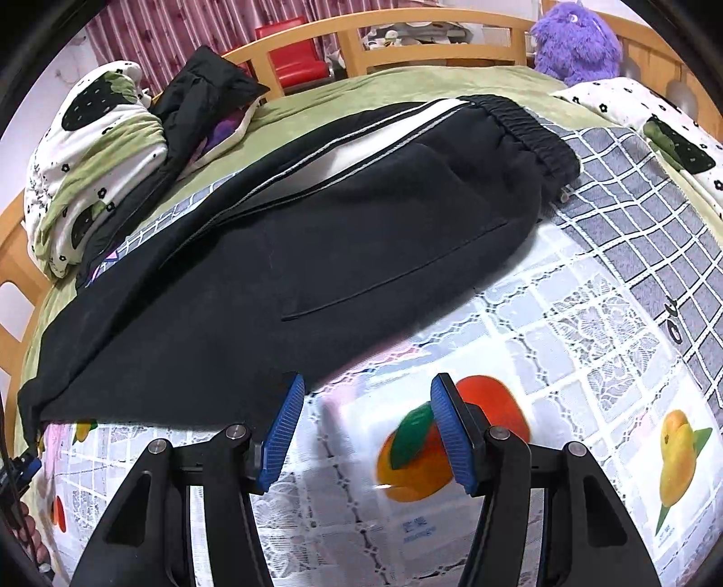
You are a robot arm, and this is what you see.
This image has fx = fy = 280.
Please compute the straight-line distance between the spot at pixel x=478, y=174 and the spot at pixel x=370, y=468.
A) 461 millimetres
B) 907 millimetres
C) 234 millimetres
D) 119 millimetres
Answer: C)
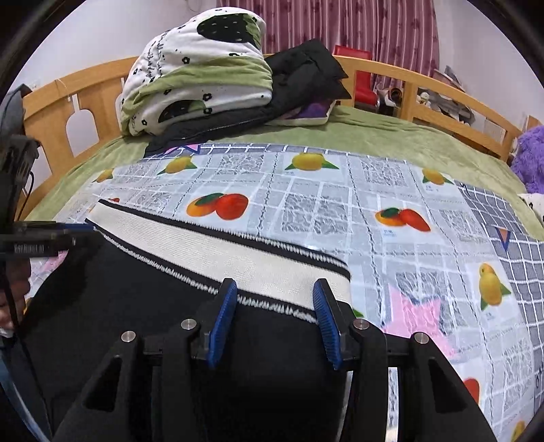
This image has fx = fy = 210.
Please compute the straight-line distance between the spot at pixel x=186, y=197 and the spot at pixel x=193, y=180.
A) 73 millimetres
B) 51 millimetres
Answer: B)
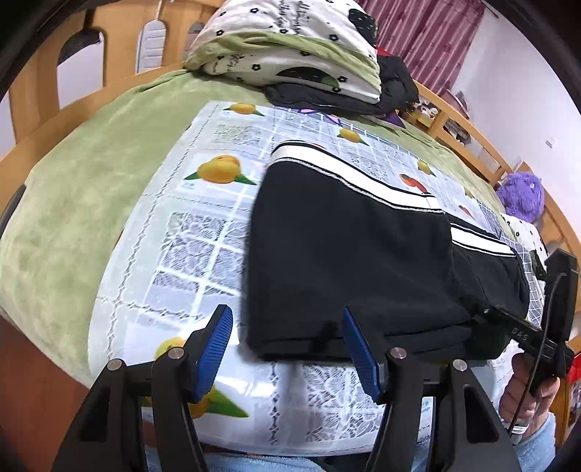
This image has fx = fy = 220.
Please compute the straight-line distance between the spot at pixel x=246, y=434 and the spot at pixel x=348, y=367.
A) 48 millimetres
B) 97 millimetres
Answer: B)
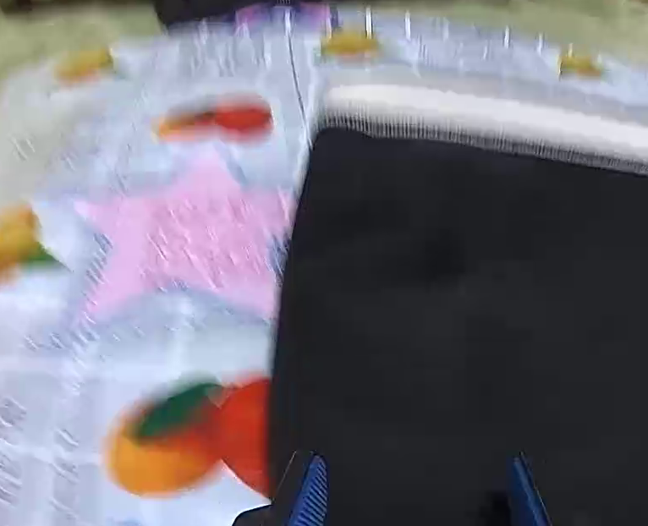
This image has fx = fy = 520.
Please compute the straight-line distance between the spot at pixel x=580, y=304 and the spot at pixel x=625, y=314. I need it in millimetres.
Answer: 22 millimetres
